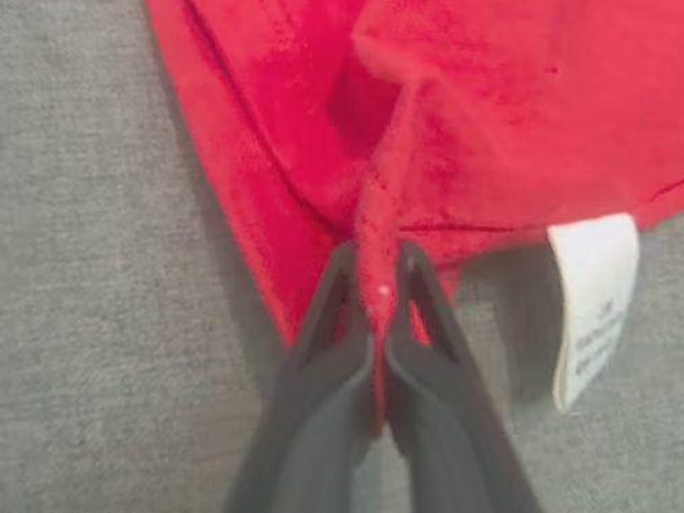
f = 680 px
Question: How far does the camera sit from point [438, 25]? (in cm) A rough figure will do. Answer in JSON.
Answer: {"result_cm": 13}

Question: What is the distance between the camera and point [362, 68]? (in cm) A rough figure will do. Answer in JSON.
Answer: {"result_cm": 12}

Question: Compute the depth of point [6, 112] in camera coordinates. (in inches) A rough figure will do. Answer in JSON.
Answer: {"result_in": 5}

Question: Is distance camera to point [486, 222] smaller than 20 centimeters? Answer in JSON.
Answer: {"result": true}

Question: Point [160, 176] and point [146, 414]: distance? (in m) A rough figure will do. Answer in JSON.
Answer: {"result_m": 0.04}

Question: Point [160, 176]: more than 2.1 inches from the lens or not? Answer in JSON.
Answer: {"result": true}

